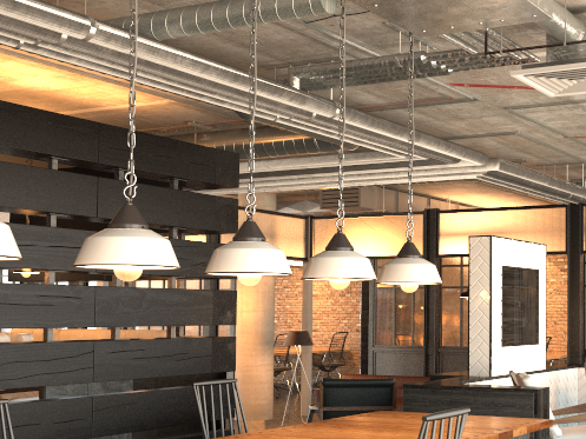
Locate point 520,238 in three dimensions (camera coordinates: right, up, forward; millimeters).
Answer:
(2795, -226, 11813)

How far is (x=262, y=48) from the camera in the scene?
6.54 metres

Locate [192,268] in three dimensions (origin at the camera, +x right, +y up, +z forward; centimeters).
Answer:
(-76, -40, 805)

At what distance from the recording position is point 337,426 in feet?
17.3

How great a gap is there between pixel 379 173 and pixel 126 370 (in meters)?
3.21

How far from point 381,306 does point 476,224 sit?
2.52 m

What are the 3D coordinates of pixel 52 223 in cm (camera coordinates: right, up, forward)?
(-159, -4, 716)

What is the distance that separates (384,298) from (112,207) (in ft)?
23.9

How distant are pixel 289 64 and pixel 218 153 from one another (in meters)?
1.68

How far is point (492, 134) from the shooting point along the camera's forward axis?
29.9 feet

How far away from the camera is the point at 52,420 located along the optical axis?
6910 millimetres

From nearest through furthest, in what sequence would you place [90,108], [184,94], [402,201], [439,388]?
[184,94] < [439,388] < [90,108] < [402,201]

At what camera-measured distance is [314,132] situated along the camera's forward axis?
731 centimetres

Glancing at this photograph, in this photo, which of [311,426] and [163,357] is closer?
[311,426]

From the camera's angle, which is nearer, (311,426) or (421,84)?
(311,426)

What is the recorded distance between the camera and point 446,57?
5685mm

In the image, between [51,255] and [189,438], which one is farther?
[189,438]

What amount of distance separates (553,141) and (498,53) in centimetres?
459

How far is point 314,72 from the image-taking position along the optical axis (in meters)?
6.21

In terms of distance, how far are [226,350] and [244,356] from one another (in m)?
4.78

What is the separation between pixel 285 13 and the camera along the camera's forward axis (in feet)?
16.1

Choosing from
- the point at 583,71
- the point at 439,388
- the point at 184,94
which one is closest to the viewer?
the point at 583,71

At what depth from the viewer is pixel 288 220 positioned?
13383 millimetres
